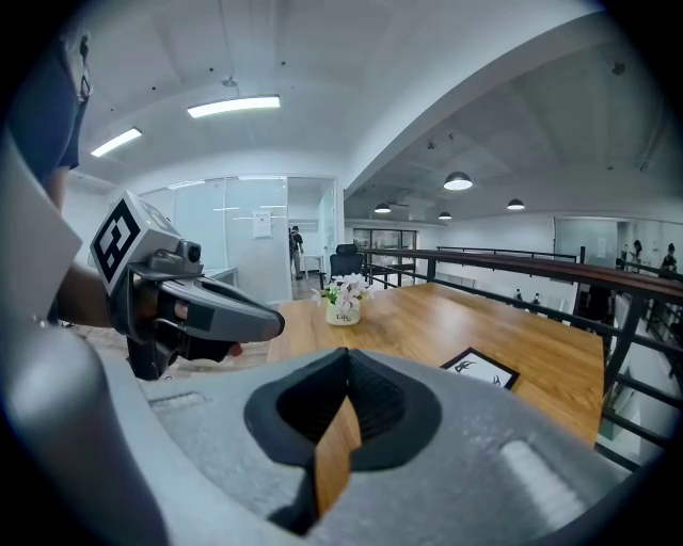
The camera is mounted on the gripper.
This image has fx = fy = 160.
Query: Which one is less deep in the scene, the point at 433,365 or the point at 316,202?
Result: the point at 433,365
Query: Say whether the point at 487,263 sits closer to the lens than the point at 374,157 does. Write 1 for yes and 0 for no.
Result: 1
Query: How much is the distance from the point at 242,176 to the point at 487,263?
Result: about 3.53 m
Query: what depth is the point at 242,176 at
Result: about 2.40 m
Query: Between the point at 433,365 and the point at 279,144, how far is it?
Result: about 3.64 m
